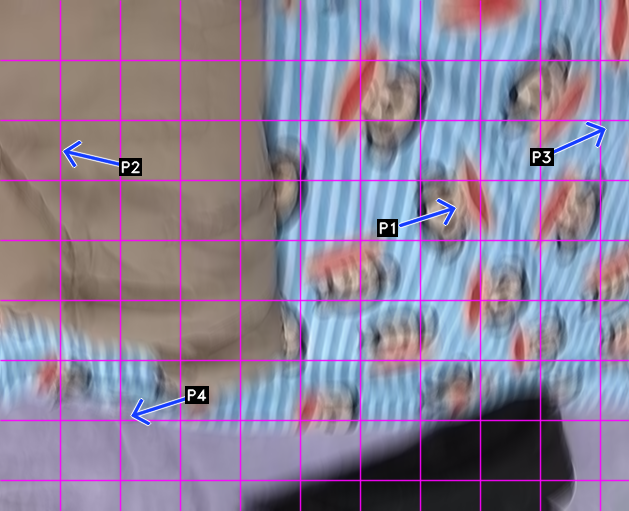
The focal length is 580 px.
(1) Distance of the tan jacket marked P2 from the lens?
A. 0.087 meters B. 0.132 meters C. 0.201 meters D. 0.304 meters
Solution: D
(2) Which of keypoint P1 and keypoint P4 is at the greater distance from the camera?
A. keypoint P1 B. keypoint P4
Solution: B
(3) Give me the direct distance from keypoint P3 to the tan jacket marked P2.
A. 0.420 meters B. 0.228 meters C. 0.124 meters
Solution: A
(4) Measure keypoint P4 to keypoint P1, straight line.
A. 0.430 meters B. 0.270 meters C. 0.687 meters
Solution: A
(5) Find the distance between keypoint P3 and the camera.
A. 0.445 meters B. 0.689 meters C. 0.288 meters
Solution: A
